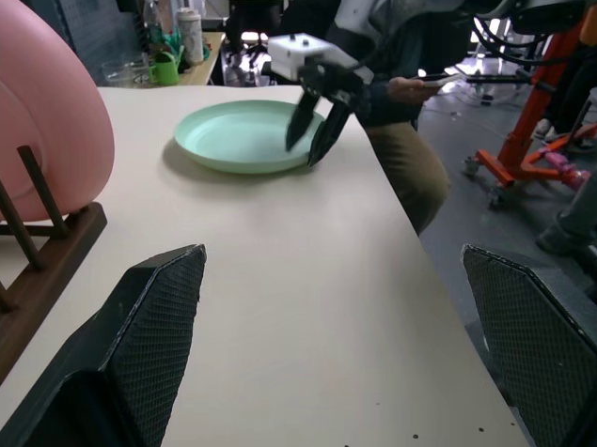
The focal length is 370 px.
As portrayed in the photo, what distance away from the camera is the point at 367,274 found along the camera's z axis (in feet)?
0.97

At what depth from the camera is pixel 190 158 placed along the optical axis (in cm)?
42.7

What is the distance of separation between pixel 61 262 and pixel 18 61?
0.459ft

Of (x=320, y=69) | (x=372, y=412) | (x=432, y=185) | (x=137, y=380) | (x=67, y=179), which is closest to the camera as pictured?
(x=137, y=380)

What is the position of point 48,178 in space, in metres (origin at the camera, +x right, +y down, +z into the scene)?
(-0.183, -0.033, 0.270)

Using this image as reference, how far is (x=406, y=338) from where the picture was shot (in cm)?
24.9

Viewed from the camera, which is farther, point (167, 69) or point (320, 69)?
point (167, 69)

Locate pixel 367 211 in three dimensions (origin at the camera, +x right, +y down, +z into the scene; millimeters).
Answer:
(67, -12, 365)

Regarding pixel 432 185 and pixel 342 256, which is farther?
pixel 432 185

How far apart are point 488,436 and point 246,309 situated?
0.17 meters

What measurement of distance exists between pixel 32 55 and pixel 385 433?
305 mm

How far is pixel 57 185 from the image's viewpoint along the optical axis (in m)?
0.28

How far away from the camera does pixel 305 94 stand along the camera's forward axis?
401mm

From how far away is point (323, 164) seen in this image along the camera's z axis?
43.7 cm

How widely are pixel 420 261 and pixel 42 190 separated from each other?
0.964 ft

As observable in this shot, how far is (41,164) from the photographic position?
0.857ft

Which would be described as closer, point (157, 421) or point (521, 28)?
point (157, 421)

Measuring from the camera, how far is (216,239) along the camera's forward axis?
328 millimetres

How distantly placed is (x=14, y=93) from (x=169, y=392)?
25.0 centimetres

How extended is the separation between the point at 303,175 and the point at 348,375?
243 mm

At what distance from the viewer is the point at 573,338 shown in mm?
63

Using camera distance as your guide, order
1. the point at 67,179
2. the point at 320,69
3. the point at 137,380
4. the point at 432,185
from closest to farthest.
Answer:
1. the point at 137,380
2. the point at 67,179
3. the point at 320,69
4. the point at 432,185

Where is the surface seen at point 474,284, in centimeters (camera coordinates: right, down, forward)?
(4.7, 1.6, 9.9)
